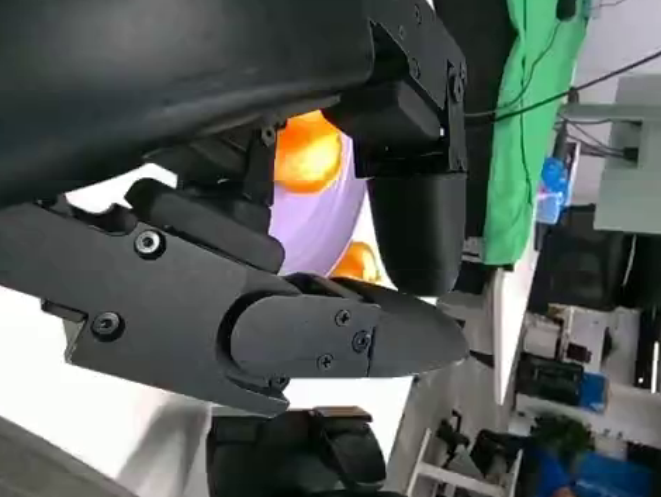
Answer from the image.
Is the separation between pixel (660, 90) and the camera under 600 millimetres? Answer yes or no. No
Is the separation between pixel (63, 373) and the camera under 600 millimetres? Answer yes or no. Yes
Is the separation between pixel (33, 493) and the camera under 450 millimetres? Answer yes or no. No
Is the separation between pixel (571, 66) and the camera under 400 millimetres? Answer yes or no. No
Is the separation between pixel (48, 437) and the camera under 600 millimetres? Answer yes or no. Yes
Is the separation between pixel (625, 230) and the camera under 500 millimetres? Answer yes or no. No
